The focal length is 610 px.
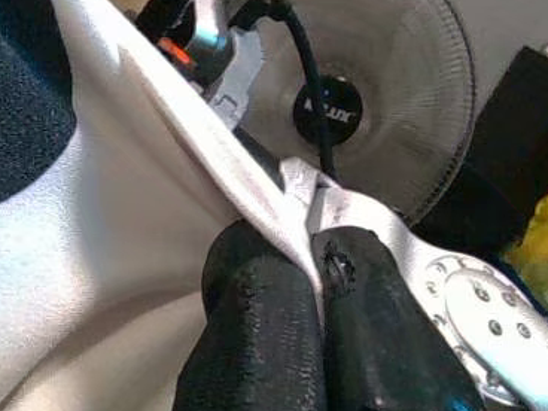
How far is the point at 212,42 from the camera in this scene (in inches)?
7.77

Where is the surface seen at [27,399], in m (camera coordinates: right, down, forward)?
(-0.039, 0.031, 0.094)

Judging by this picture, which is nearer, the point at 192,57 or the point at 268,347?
the point at 268,347

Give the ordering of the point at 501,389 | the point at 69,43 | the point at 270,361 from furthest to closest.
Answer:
1. the point at 501,389
2. the point at 69,43
3. the point at 270,361

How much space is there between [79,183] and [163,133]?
1.7 cm

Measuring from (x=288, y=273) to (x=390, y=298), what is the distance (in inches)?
0.49

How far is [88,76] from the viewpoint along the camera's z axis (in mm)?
86

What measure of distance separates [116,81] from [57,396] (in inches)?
2.00

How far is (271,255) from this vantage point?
0.077 m

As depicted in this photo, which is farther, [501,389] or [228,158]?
[501,389]

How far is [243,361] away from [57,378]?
4.8 centimetres

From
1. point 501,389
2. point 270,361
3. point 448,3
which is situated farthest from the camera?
point 448,3

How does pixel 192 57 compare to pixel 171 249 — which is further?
pixel 192 57

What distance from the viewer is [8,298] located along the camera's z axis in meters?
0.091

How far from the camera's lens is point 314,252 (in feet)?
0.265

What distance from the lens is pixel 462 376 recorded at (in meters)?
0.064

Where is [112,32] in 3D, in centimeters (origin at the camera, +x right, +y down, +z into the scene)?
(-2.3, -2.4, 8.3)

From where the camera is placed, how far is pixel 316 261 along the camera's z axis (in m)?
0.079

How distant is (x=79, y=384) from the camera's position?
0.317 ft

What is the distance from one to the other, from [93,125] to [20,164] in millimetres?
12

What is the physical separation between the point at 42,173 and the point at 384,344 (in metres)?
0.057

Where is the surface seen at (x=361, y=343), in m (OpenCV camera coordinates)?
(0.009, 0.015, 0.065)

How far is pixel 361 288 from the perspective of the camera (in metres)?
0.073
